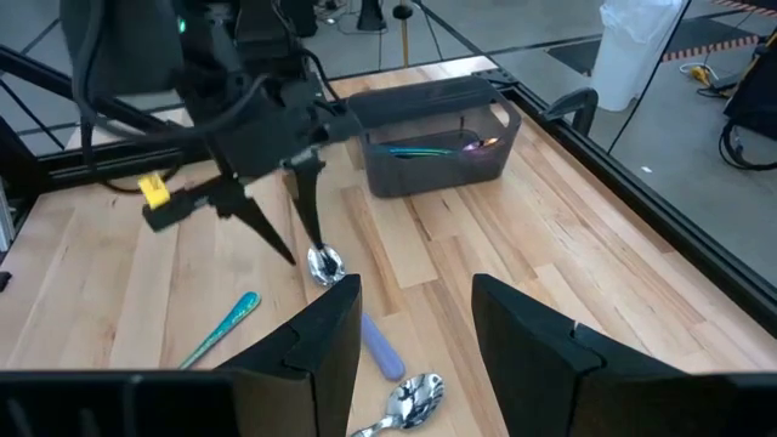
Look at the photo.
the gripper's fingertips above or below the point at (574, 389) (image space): above
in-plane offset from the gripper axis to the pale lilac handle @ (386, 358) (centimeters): 1.0 left and 17.5 down
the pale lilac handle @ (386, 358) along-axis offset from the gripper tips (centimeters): 18.1
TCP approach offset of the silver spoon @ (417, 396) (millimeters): 141
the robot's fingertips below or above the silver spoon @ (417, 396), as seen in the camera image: above
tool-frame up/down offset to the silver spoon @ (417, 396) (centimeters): 17.8 down
